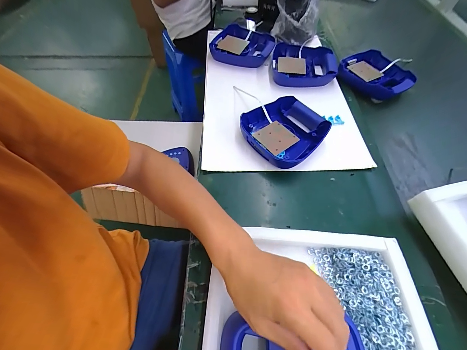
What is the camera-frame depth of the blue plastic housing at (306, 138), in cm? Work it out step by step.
Edges: (243, 113), (304, 160)
Real size across the line of sight ~ 17.9 cm
Apparent size = sqrt((304 - 243)**2 + (160 - 113)**2) = 77 px
Focal length ~ 220 px
Distance from the camera = focal length * real size / apparent size = 220 * 17.9 / 77 = 51.1 cm
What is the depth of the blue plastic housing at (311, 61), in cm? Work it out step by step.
Edges: (271, 66), (337, 66)
Real size across the line of sight ~ 20.0 cm
Apparent size = 337 - 271 = 66 px
Distance from the camera = focal length * real size / apparent size = 220 * 20.0 / 66 = 66.7 cm
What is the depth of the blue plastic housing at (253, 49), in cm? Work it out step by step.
Edges: (213, 38), (269, 56)
Real size across the line of sight ~ 19.1 cm
Apparent size = sqrt((269 - 213)**2 + (56 - 38)**2) = 59 px
Distance from the camera = focal length * real size / apparent size = 220 * 19.1 / 59 = 71.2 cm
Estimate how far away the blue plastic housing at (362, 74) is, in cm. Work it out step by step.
Edges: (347, 56), (402, 92)
Real size across the line of sight ~ 19.3 cm
Apparent size = sqrt((402 - 347)**2 + (92 - 56)**2) = 66 px
Distance from the camera = focal length * real size / apparent size = 220 * 19.3 / 66 = 64.3 cm
